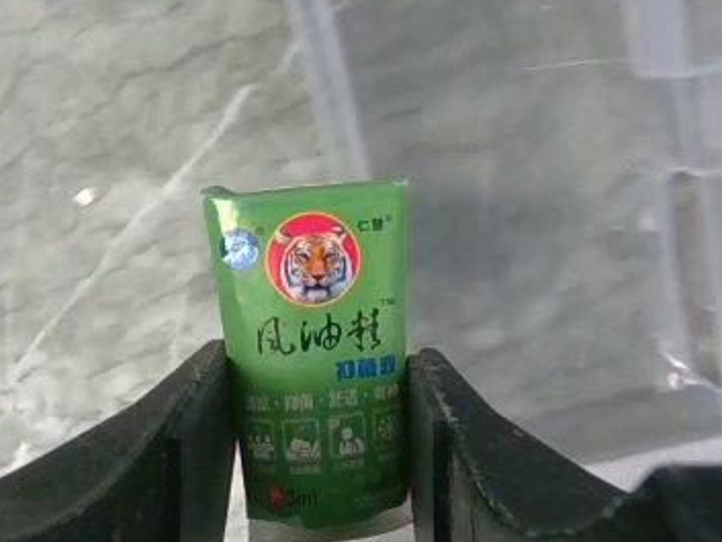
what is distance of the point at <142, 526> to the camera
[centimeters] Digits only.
8.3
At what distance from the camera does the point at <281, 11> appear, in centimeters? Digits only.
18.0
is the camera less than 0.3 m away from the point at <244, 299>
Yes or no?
Yes
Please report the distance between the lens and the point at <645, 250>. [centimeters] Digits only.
19.3
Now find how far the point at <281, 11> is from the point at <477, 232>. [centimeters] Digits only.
6.8
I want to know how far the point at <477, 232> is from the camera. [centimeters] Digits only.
19.1
